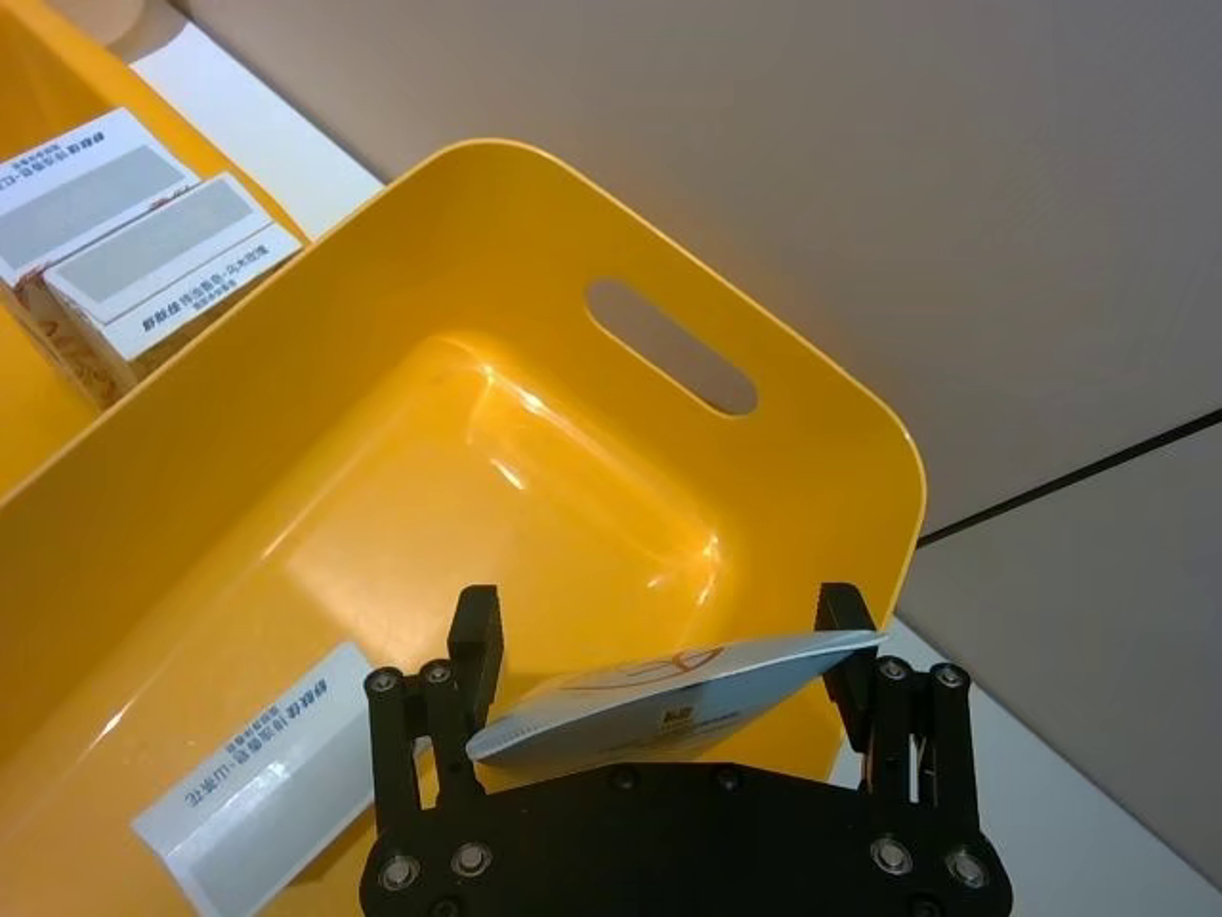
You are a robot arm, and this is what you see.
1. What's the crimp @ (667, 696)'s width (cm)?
roughly 1.5 cm
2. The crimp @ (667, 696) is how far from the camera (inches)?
roughly 5.2 in
